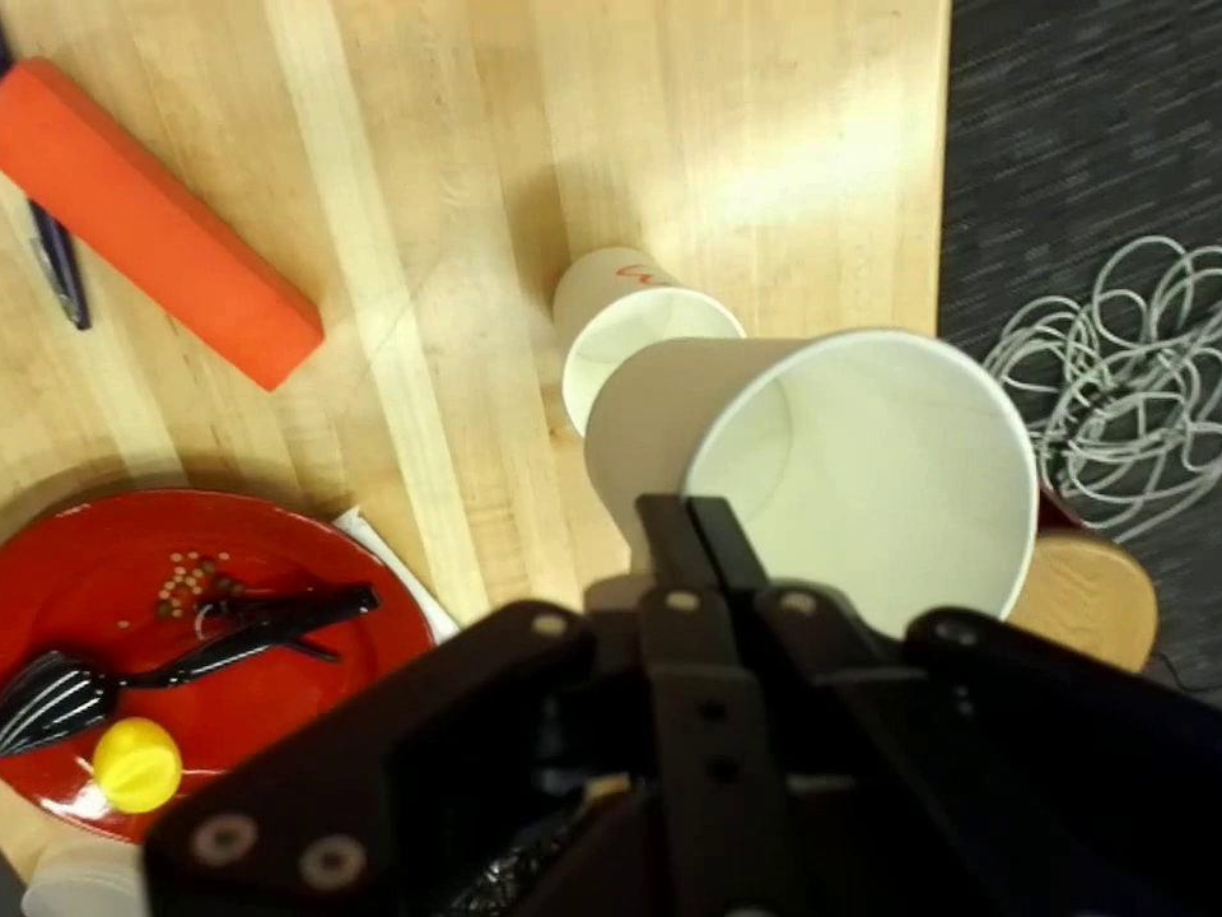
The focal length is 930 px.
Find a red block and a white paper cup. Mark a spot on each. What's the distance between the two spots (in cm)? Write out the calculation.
Red block: at (144, 224), depth ≈ 36.4 cm
White paper cup: at (884, 473), depth ≈ 22.5 cm
Difference across the image ≈ 25.2 cm
Depth difference = 36.4 - 22.5 = 13.9 cm
Straight-line distance = √(difference across the image² + depth difference²) = √(25.2² + 13.9²) = 28.8 cm
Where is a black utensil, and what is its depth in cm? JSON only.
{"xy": [50, 708], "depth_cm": 49.5}
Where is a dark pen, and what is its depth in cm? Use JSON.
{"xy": [60, 263], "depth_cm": 40.1}
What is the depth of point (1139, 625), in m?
1.075
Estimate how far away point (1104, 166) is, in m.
1.553
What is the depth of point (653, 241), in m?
0.438
